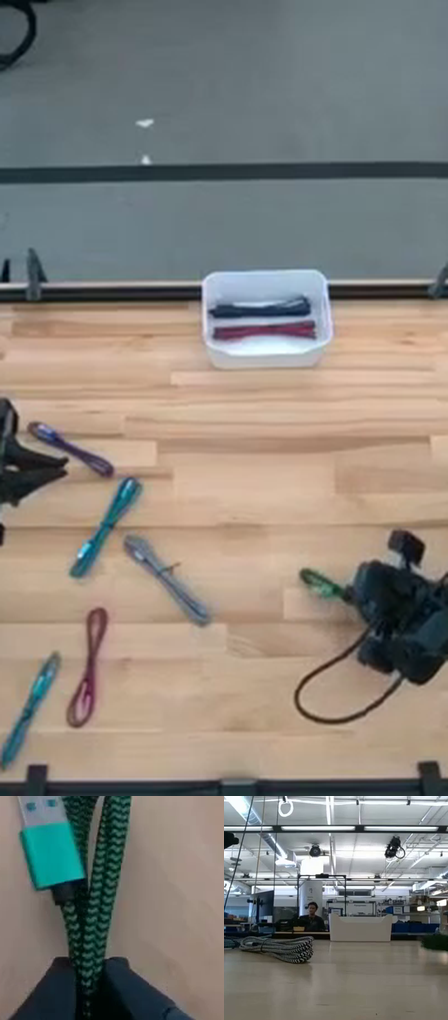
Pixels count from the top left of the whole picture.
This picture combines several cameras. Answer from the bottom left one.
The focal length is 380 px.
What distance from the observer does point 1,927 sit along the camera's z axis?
124 mm

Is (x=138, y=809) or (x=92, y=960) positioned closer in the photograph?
(x=92, y=960)

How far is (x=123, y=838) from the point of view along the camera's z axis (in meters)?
0.113

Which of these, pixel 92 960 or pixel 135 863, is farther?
pixel 135 863

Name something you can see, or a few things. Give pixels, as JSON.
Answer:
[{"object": "green cable", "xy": [90, 870]}]

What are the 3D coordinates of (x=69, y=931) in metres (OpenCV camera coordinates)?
(-0.012, 0.007, 0.106)

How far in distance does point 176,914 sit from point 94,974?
4.7 cm

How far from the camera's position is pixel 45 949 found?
124mm

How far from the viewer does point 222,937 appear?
134 mm

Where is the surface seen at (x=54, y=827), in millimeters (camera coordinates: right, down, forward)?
(-16, -23, 106)

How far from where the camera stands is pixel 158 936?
13.1 centimetres

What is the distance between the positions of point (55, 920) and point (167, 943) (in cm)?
3.8

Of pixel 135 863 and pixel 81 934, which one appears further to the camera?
pixel 135 863

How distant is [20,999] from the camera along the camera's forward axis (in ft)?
0.384

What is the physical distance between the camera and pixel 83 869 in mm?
109

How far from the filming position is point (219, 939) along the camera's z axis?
0.439 feet

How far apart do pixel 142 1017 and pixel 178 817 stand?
0.095 m

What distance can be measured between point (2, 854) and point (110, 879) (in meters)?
0.048
